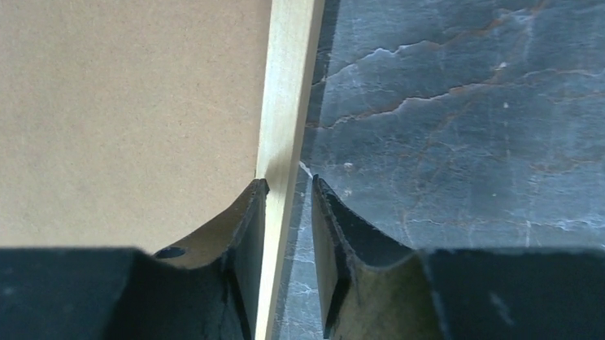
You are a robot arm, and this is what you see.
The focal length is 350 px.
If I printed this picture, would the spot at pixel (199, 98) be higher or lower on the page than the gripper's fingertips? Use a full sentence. The spot at pixel (199, 98) is higher in the picture.
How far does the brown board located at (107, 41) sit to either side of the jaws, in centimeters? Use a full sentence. Measured left/right from the fingertips, the brown board located at (107, 41) sits 8.7 cm left.
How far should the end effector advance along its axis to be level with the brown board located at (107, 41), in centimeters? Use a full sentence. The approach-axis offset between the TCP and the brown board located at (107, 41) is 6.4 cm.
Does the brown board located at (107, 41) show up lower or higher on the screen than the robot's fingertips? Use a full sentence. In the picture, the brown board located at (107, 41) appears higher than the robot's fingertips.
